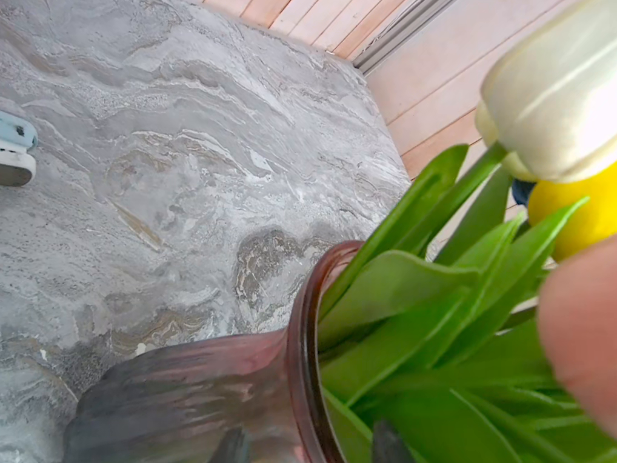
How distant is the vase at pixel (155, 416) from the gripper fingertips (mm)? Approximately 131 millimeters.
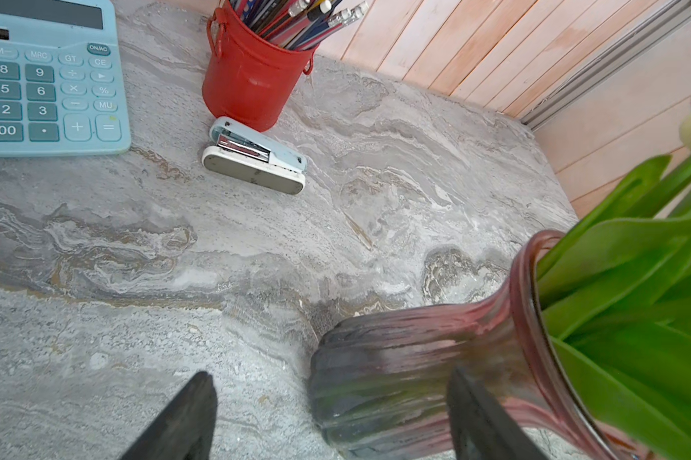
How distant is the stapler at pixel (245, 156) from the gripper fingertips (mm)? Approximately 258 millimeters.
